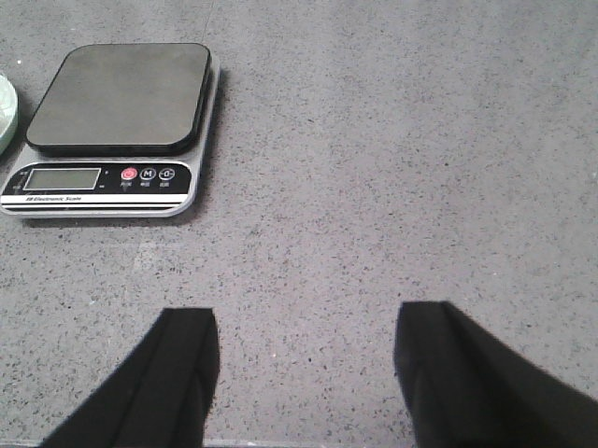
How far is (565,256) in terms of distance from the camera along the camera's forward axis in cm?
32.6

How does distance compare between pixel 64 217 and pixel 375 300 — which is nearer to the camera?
pixel 375 300

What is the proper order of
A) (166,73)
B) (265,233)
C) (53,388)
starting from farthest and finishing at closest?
(166,73), (265,233), (53,388)

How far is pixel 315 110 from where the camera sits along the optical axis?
434 millimetres

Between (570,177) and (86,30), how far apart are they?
52.1cm

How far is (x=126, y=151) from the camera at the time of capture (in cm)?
36.3

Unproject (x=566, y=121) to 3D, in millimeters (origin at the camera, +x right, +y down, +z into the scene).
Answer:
(240, -81, 412)

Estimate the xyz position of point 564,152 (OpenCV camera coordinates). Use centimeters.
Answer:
(22.5, -5.1, 38.9)

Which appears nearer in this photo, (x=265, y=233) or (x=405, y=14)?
(x=265, y=233)

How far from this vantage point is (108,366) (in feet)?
0.939

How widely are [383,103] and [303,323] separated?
9.32 inches

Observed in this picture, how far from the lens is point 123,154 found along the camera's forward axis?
0.366 m

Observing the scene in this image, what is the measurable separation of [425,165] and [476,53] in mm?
179

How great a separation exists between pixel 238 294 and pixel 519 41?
0.407 metres

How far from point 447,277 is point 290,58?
29.1 centimetres

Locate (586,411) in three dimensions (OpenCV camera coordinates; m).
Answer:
(0.043, 0.029, 0.068)

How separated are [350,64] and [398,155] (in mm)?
137

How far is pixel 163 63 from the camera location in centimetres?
42.4

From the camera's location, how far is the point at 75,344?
0.295 metres

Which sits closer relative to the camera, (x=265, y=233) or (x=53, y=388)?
(x=53, y=388)

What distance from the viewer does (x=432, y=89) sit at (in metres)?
0.448

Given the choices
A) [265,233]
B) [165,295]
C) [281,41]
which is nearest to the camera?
[165,295]

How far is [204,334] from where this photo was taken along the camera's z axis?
3.78 inches
